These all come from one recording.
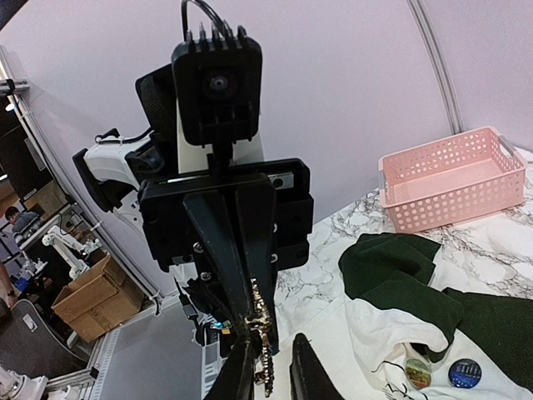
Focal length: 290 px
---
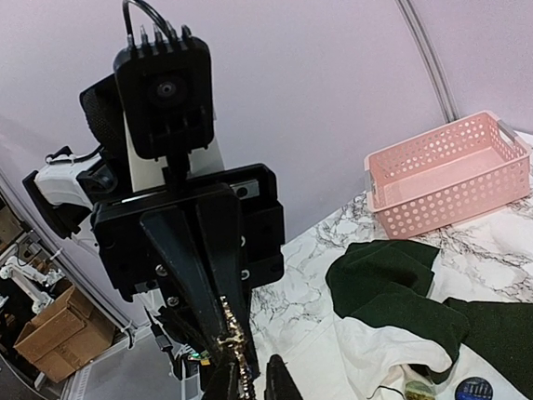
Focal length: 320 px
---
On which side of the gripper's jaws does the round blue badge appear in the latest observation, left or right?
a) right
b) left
a
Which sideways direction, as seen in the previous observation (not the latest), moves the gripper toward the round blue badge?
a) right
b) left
a
